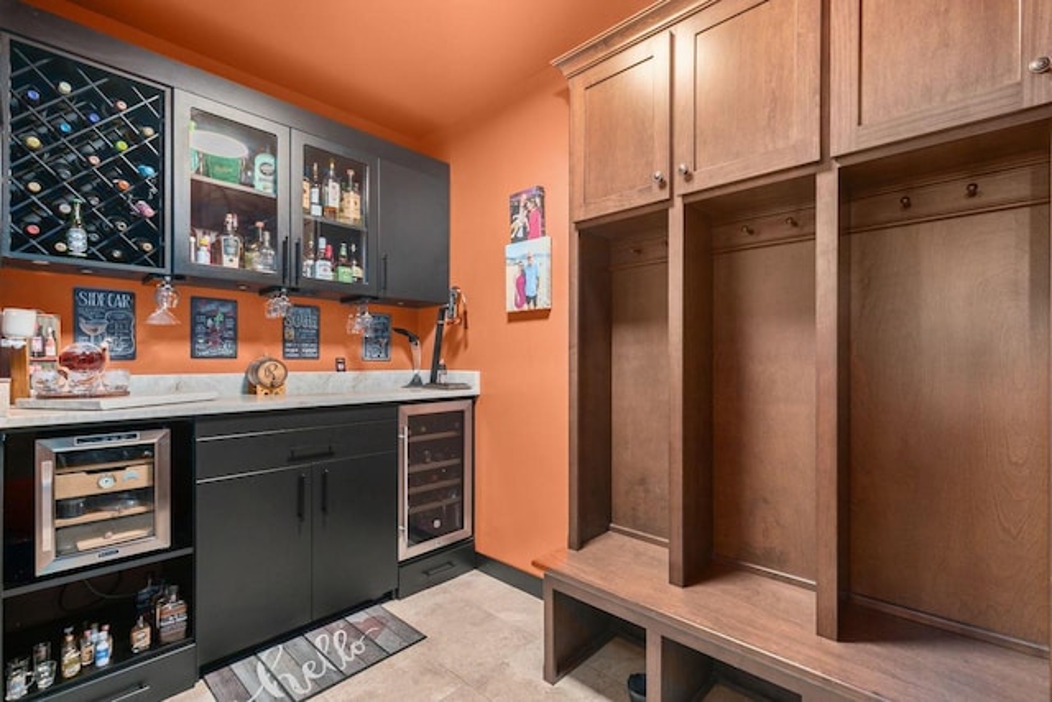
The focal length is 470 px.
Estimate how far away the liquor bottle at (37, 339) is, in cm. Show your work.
Edge pixels: (38, 324), (38, 357)
True size ≈ 13.1 cm
Size in pixels = 357 - 324 = 33 px
Depth = focal length · true size / size in pixels = 470 · 13.1 / 33 = 186.6 cm
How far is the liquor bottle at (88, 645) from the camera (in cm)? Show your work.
Edge pixels: (87, 627), (86, 666)
True size ≈ 13.9 cm
Size in pixels = √((87 - 86)² + (666 - 627)²) = 39 px
Depth = focal length · true size / size in pixels = 470 · 13.9 / 39 = 167.5 cm
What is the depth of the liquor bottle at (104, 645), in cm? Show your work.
Edge pixels: (105, 624), (102, 667)
True size ≈ 15.3 cm
Size in pixels = √((105 - 102)² + (667 - 624)²) = 43 px
Depth = focal length · true size / size in pixels = 470 · 15.3 / 43 = 167.2 cm
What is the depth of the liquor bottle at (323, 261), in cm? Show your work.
Edge pixels: (322, 236), (325, 280)
True size ≈ 24.1 cm
Size in pixels = √((325 - 322)² + (280 - 236)²) = 44 px
Depth = focal length · true size / size in pixels = 470 · 24.1 / 44 = 257.4 cm
